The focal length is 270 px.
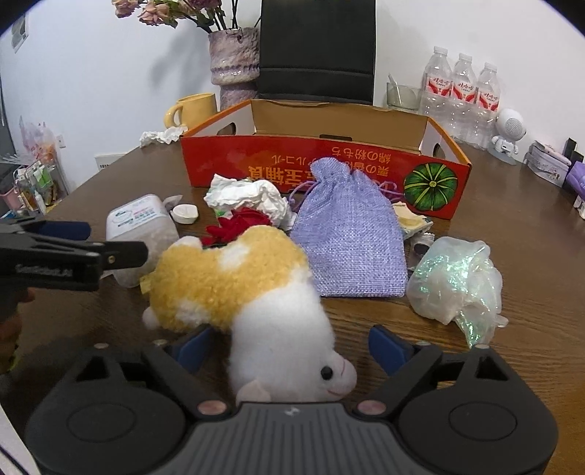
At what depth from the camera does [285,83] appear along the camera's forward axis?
1.684ft

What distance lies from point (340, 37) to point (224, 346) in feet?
1.917

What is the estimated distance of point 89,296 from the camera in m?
0.201

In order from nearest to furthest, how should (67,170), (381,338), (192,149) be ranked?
(381,338) < (192,149) < (67,170)

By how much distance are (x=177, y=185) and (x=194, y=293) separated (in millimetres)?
257

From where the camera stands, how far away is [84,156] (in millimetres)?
1044

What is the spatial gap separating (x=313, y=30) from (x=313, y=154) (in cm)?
40.4

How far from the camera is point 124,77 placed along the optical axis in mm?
696

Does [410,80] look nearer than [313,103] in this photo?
No

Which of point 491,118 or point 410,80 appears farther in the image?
point 410,80

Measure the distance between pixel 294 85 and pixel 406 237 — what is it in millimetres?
487

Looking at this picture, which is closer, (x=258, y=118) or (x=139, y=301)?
(x=139, y=301)

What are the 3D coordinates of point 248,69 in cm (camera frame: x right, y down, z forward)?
(-10.6, -46.1, 52.2)

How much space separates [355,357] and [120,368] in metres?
0.139

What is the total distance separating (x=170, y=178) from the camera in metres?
0.362

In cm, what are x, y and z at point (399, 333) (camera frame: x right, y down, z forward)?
(7.5, 4.9, 17.6)

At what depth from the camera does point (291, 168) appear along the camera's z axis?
0.282m

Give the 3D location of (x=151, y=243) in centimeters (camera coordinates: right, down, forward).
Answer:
(-11.3, -1.6, 19.7)

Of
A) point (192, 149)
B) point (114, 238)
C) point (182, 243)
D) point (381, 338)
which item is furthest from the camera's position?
point (192, 149)

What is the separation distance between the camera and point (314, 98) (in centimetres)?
52.0

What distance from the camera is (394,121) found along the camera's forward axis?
0.405 metres

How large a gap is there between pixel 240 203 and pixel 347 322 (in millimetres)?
121

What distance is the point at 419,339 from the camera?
0.172m
